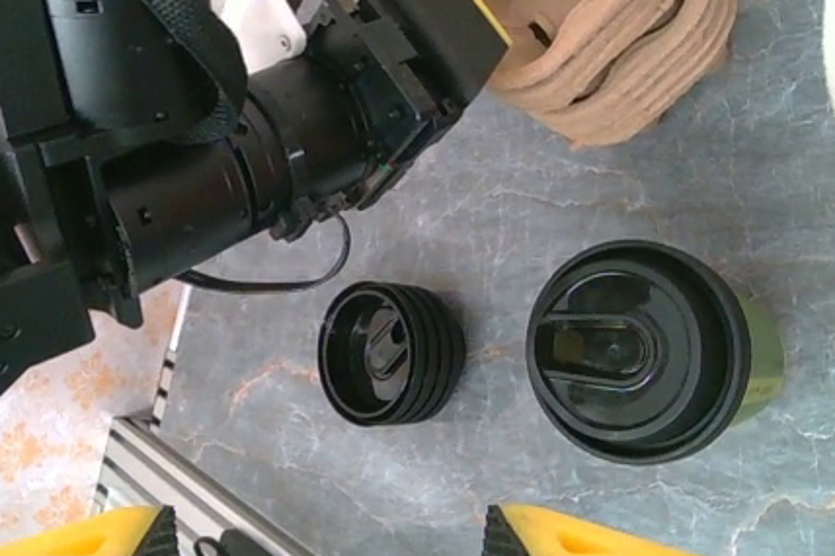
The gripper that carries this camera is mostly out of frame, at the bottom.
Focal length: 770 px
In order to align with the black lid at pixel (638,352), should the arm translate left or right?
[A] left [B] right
[B]

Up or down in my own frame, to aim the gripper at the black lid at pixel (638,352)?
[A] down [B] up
[A]

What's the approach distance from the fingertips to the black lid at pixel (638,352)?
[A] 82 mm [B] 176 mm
[B]

